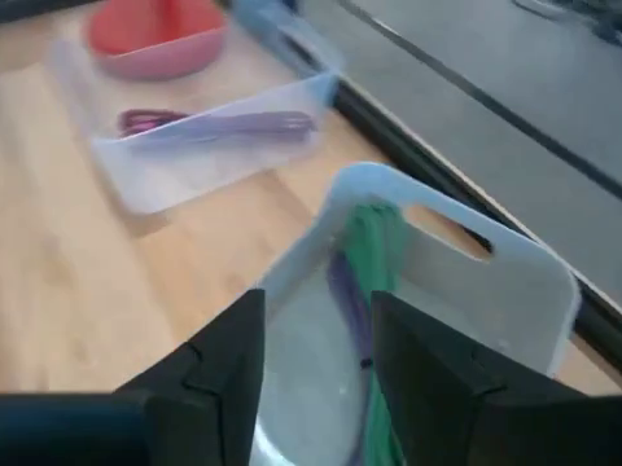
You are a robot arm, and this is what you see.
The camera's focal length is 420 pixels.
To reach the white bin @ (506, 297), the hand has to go right.
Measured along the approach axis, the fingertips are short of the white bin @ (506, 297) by 0.129 m.
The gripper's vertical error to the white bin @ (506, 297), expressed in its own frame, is 0.069 m down.
